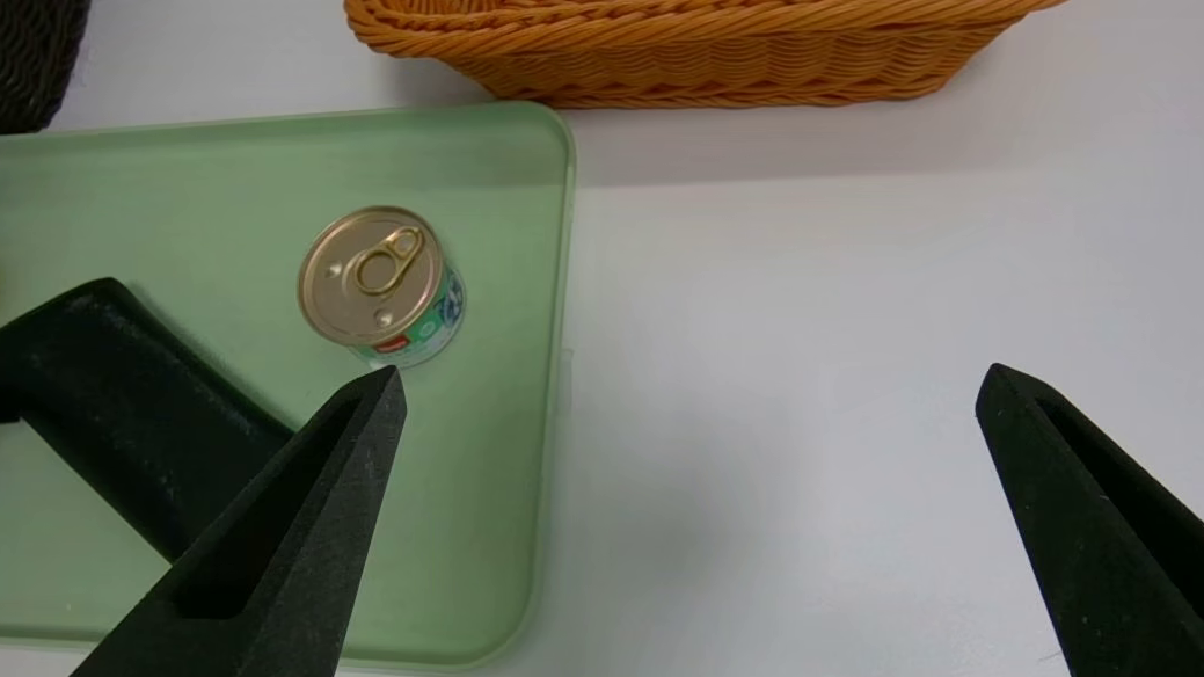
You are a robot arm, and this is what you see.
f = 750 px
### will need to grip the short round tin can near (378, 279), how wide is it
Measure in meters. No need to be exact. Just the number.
0.06

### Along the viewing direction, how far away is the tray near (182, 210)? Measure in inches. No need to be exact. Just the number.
16

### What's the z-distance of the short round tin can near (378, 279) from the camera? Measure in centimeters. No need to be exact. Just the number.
32

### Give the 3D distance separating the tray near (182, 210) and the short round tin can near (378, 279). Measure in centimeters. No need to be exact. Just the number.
16

